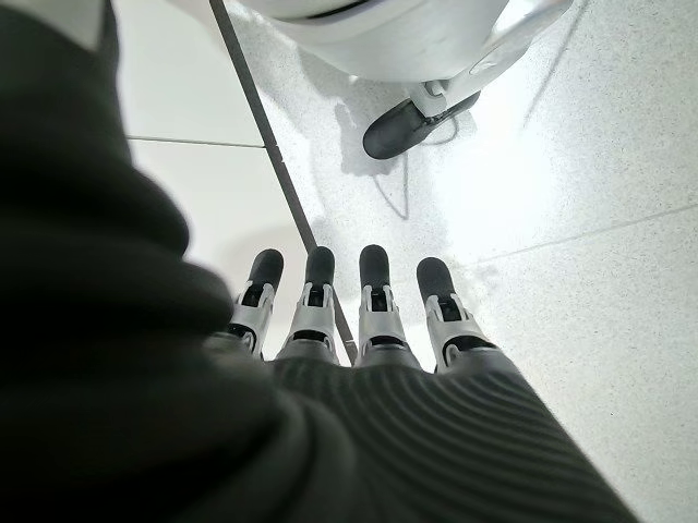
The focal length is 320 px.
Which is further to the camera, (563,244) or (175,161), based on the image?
(563,244)

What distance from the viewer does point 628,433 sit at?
51.4 centimetres

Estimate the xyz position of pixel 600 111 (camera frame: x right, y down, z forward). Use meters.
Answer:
(0.371, -0.204, 0.431)

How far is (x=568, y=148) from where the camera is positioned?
1.492 ft

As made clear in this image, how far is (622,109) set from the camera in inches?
16.60

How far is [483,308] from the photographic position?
552 mm

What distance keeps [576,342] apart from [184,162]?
62.2 centimetres

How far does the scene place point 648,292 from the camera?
46.2 cm

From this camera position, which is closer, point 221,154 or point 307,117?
point 221,154

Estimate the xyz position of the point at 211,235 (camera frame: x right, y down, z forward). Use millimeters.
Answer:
(-127, -32, 371)

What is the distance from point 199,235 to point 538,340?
0.542 metres

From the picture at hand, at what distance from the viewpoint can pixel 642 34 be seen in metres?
0.394

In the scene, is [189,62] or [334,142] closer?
[189,62]

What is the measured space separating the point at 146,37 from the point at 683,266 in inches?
29.40

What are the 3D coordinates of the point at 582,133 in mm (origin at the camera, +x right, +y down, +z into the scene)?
(357, -179, 444)

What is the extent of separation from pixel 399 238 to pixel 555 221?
22.9 centimetres

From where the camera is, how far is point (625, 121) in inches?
16.68

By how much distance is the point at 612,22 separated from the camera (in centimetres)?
40.2

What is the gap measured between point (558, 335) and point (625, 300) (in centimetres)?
10.1

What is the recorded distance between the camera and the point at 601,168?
44.6cm

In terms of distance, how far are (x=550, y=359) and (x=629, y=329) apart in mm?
115
